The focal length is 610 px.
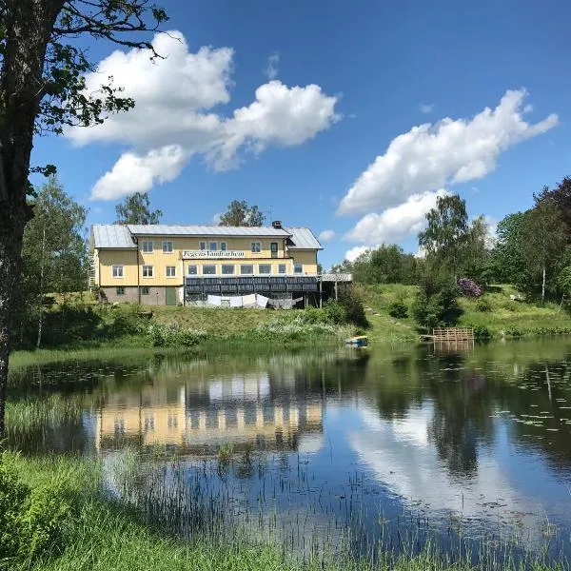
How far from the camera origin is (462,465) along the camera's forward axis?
43.6ft

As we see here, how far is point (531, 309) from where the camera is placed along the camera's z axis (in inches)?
2596

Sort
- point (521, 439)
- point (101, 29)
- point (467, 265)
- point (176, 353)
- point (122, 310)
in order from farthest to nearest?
point (467, 265) → point (122, 310) → point (176, 353) → point (521, 439) → point (101, 29)

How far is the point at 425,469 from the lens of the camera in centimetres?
1301

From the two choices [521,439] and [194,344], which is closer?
[521,439]

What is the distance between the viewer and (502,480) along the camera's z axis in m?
12.1

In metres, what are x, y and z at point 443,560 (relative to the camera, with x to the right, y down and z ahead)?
(2.11, 3.68, 8.12)

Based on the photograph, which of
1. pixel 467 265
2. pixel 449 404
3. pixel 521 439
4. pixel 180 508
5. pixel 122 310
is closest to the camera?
pixel 180 508

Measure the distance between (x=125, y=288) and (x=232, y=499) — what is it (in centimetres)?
5234

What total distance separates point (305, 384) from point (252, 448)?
1248cm

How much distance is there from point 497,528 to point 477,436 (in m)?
6.90

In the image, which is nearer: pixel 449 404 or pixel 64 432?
pixel 64 432

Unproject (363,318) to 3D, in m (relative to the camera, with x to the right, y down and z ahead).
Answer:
(7.49, 3.17, 58.50)

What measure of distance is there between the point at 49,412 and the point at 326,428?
9.30 metres

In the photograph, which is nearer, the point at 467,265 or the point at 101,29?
the point at 101,29

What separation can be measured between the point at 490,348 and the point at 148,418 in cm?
3172

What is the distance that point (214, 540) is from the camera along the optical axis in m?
8.54

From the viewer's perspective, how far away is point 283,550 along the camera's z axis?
8312mm

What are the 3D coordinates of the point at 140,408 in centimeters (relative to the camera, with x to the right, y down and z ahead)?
(-527, 447, 2198)

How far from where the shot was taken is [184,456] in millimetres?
14461

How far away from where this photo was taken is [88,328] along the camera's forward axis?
48938mm

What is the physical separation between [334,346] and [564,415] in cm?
3162

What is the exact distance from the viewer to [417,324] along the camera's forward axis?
5941 centimetres
